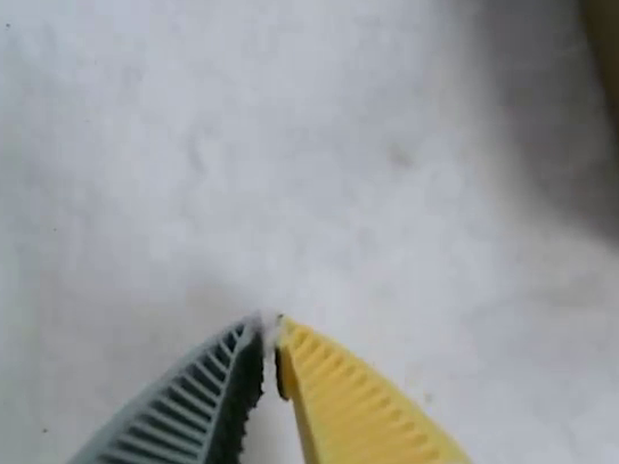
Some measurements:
Does point x=368, y=449 lie farther from the camera than point x=457, y=115? Reply YES or NO.
NO
camera to point x=433, y=283 distance pls
Roughly is fine.
about 15 centimetres
Can you estimate how far point x=368, y=449 is from point x=127, y=119? Roughly is fine.
about 13 centimetres
Estimate the distance from the camera to point x=249, y=195. Roughly is fine.
about 17 centimetres
